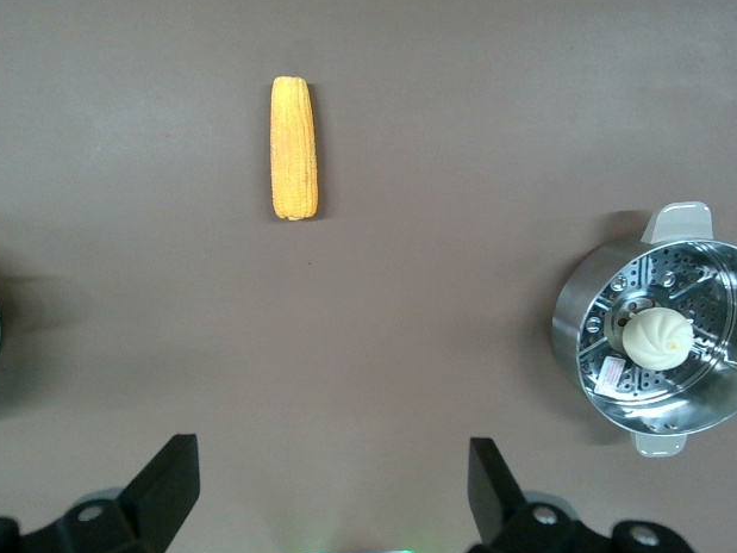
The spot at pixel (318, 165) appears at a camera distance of 54.9 cm.
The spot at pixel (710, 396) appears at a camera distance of 57.6 cm.
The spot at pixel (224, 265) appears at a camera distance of 57.6 cm.
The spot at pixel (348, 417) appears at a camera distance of 62.8 cm.
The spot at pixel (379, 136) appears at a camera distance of 54.2 cm.
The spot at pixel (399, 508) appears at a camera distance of 66.4 cm.
